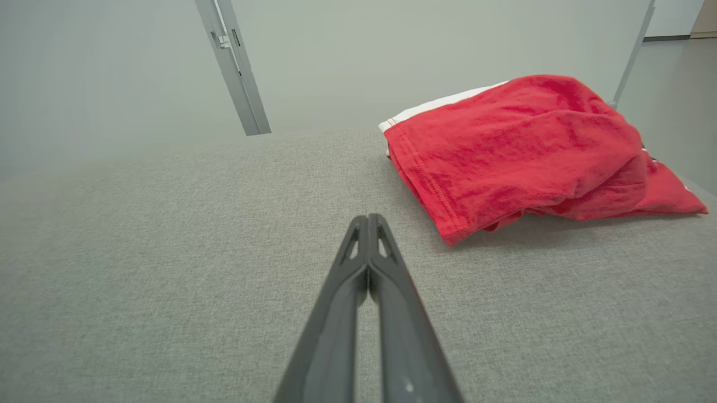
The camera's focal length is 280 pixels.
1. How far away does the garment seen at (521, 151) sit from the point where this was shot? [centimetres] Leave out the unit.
20.0
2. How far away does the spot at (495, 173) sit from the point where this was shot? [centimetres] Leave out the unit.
20.4
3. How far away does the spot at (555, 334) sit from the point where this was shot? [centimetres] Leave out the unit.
16.2
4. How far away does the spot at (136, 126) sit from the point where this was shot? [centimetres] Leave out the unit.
73.3
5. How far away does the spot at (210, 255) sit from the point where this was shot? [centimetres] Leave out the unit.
23.5
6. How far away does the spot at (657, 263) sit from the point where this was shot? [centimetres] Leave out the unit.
18.9
